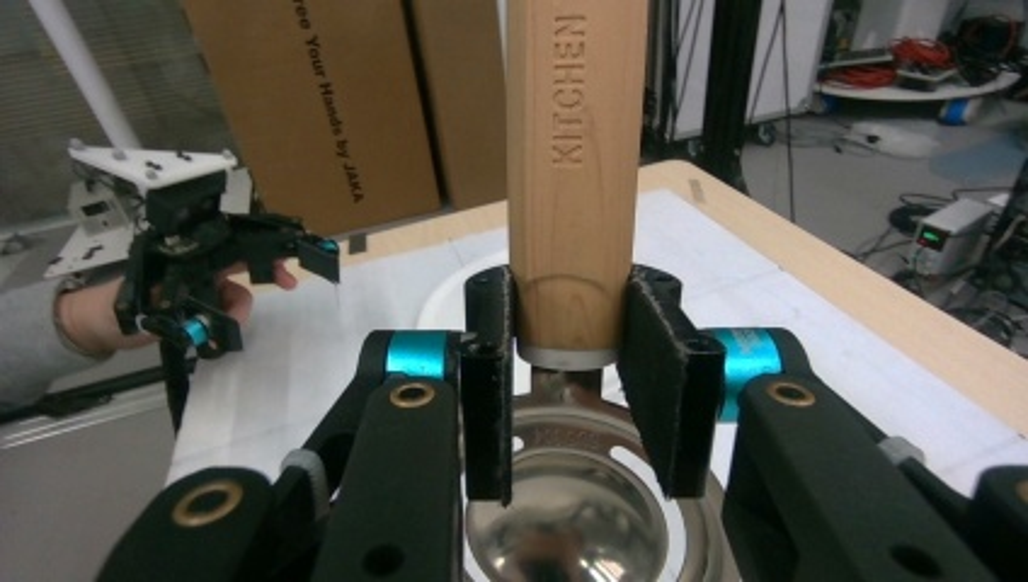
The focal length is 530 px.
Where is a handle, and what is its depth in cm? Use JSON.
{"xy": [575, 40], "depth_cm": 8.8}
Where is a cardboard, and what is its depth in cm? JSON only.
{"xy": [309, 56], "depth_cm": 166.8}
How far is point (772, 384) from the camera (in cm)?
6.9
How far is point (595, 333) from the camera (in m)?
0.10
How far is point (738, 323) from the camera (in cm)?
41.1
